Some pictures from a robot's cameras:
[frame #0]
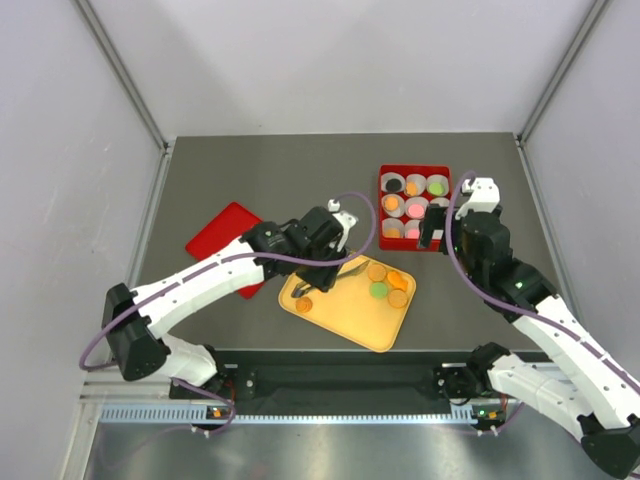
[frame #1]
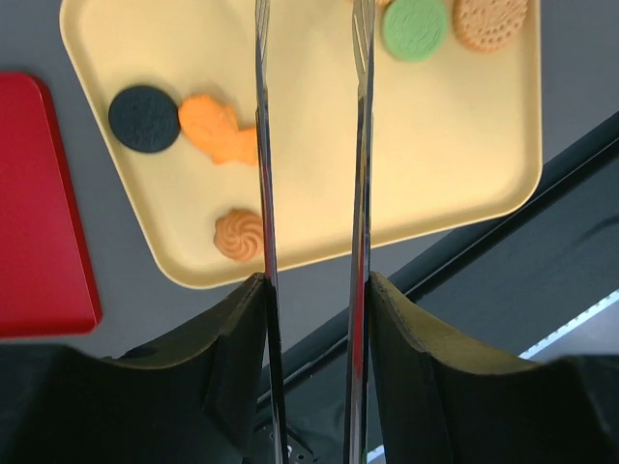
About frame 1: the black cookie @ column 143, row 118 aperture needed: 2 inches.
